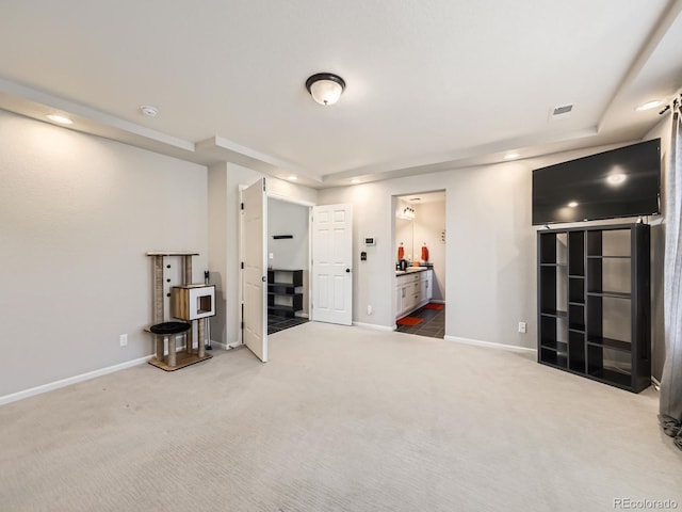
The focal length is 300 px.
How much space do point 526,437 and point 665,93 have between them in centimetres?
278

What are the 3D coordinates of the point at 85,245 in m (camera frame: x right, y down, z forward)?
(-2.58, -0.10, 3.02)

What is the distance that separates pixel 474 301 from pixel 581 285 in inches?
47.2

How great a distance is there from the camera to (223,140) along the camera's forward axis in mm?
3404

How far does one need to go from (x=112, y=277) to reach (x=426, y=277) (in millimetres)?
6136

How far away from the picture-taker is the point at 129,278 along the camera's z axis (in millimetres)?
3352

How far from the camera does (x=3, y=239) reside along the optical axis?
2.55m

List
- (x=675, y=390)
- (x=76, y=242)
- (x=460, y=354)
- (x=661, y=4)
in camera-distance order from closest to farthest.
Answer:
(x=661, y=4), (x=675, y=390), (x=76, y=242), (x=460, y=354)

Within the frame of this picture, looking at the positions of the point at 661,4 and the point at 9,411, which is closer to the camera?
the point at 661,4

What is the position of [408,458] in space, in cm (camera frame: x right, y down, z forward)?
(42, 125, 185)

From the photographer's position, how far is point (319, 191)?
221 inches

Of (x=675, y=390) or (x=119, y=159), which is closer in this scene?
(x=675, y=390)

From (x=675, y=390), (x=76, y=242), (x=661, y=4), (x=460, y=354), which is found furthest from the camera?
(x=460, y=354)

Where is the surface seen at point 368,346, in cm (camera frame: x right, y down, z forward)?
(37, 122, 405)

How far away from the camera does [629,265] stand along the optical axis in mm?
3150

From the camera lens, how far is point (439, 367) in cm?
331

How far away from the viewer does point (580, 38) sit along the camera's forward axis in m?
1.83

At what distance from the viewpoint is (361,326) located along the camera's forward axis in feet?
16.6

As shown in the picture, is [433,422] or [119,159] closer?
[433,422]

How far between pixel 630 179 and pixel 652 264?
84 cm

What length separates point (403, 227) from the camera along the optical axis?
7.58 m

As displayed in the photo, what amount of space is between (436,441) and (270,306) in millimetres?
4798

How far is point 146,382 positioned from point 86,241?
154 cm
